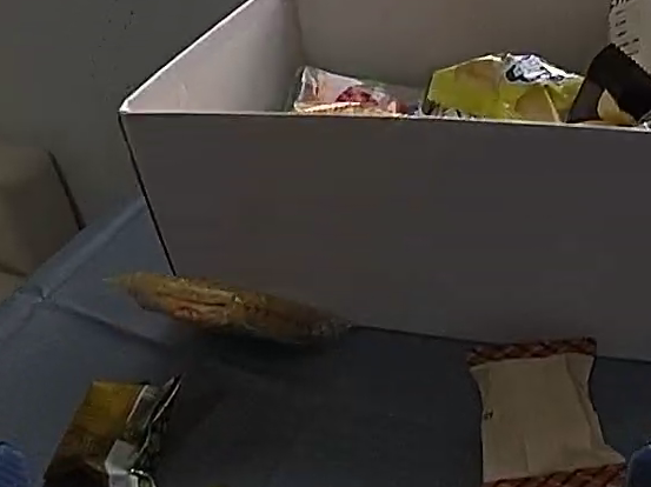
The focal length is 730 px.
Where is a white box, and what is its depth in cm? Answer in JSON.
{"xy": [452, 226], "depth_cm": 30.4}
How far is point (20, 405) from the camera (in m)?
0.359
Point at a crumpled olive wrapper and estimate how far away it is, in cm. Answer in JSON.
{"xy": [113, 432], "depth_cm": 30.0}
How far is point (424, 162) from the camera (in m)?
0.290
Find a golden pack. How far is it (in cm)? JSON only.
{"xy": [234, 311], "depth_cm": 31.6}
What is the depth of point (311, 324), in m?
0.354
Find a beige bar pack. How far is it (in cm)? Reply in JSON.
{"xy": [540, 420], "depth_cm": 27.7}
